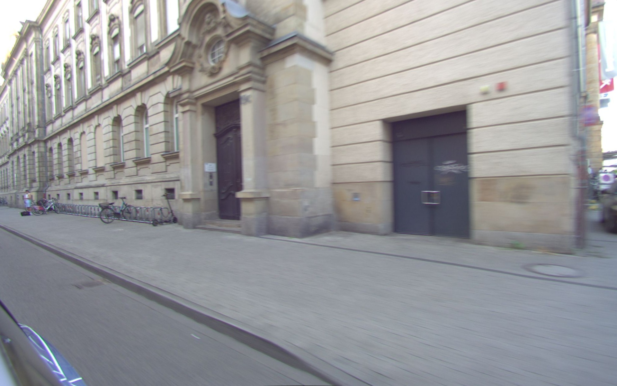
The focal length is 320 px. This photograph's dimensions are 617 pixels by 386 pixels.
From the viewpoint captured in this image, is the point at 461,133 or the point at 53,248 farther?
the point at 53,248

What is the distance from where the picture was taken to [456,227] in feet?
26.1

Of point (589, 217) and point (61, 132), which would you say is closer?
point (589, 217)

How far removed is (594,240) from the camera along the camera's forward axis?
6711mm

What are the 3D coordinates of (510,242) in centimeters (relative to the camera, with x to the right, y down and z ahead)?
(431, 102, 666)

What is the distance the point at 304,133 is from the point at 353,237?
3.05 metres

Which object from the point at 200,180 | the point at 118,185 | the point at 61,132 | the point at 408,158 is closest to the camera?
the point at 408,158

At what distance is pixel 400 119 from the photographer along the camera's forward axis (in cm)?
874

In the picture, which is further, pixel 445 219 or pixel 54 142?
pixel 54 142

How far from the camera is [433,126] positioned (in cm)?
827

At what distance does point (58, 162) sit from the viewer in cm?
2834

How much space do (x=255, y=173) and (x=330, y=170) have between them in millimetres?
2218

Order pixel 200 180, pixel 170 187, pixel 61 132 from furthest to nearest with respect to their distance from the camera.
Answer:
pixel 61 132 → pixel 170 187 → pixel 200 180

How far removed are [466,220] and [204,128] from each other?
346 inches

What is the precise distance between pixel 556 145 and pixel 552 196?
96cm

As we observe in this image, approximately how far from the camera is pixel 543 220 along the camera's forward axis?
627 cm

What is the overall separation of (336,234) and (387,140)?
2.92 m

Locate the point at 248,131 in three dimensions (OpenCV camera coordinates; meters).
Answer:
(-1.57, -1.68, 9.10)

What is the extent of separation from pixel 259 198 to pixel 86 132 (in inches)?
791

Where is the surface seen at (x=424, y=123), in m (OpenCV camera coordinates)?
(3.18, -1.75, 8.43)

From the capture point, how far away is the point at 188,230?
11176mm

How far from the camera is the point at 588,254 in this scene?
6078 millimetres

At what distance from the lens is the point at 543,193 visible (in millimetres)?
6277
